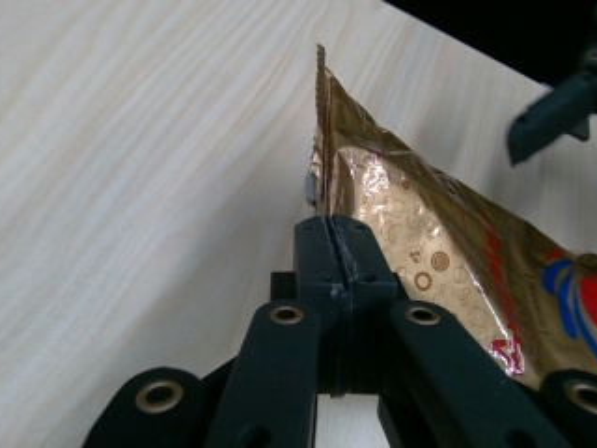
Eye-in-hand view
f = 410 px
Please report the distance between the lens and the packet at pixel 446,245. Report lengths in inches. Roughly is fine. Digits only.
5
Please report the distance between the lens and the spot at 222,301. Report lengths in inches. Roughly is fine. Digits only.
6
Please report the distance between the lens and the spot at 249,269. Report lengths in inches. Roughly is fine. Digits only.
6
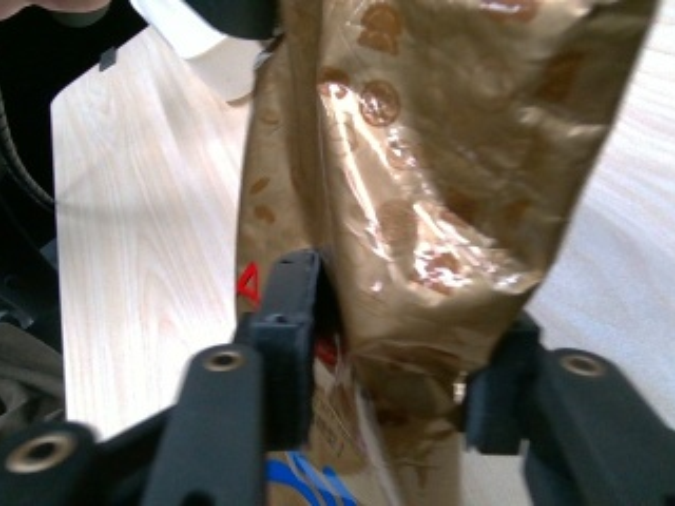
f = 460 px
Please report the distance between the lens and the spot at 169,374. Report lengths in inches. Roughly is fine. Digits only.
9
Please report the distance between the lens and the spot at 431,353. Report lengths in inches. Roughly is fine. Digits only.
3
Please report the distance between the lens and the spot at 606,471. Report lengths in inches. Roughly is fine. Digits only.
2
